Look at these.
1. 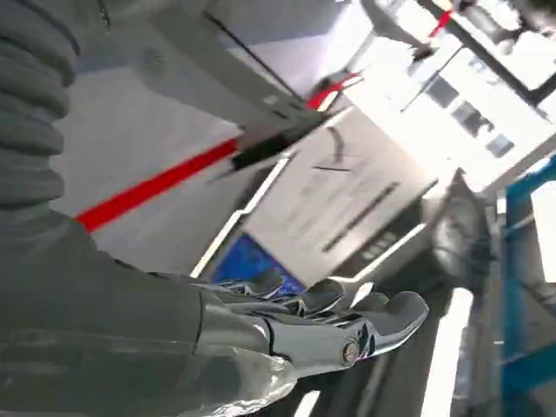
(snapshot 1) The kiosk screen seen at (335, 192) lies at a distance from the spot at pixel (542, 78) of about 3.10 m.
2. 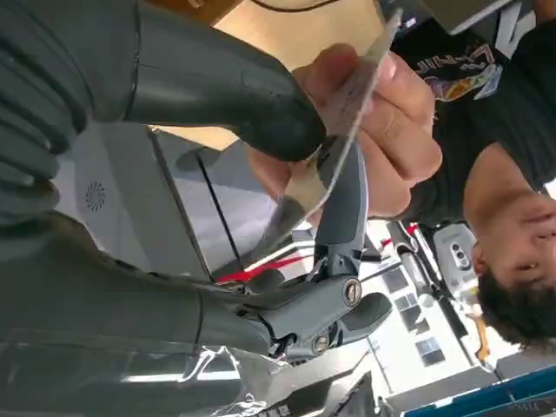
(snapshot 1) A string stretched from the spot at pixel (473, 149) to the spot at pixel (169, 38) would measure 5.18 m.
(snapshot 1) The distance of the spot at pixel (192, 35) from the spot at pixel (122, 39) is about 0.21 m.
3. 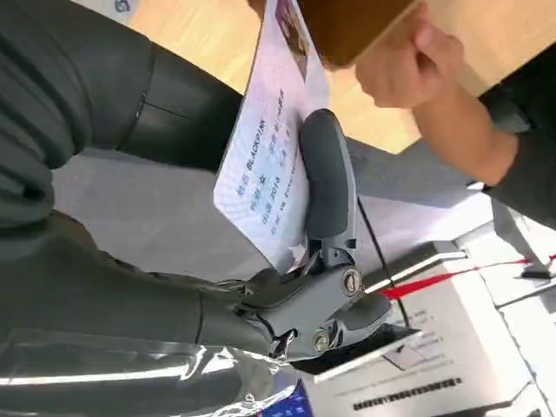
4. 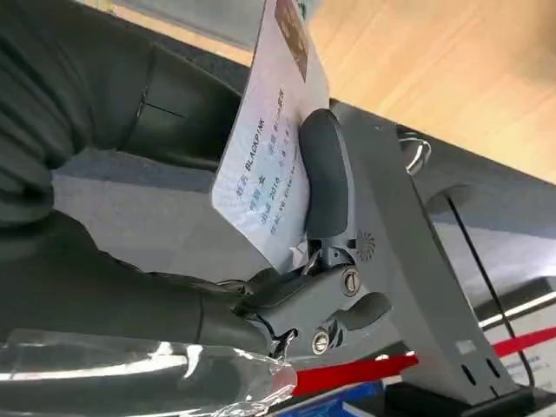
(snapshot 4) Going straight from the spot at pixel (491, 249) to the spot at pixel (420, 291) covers 2.40 m.
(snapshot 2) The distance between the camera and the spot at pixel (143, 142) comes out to 1.36 m.
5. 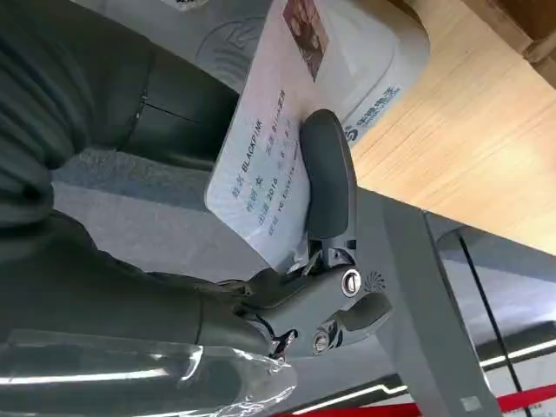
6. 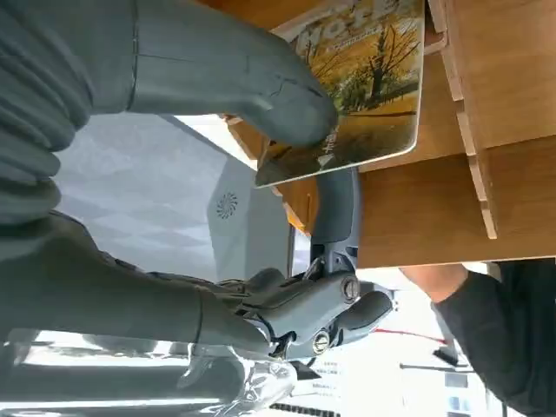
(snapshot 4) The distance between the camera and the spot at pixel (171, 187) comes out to 1.44 m.
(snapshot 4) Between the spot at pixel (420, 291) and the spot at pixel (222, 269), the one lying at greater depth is the spot at pixel (222, 269).
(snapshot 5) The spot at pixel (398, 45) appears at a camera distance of 0.15 m.
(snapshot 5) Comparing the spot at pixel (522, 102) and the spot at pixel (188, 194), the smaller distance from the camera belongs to the spot at pixel (522, 102).
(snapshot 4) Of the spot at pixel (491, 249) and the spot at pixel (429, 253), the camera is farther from the spot at pixel (491, 249).
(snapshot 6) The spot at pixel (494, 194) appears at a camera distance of 0.19 m.
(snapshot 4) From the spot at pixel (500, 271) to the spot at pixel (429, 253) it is 3.04 m.
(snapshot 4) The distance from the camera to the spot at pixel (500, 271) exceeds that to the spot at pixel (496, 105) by 3.18 m.
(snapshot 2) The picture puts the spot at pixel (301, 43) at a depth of 0.56 m.
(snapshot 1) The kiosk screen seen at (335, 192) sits 5.41 m from the camera.
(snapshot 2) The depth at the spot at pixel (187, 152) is 2.23 m.
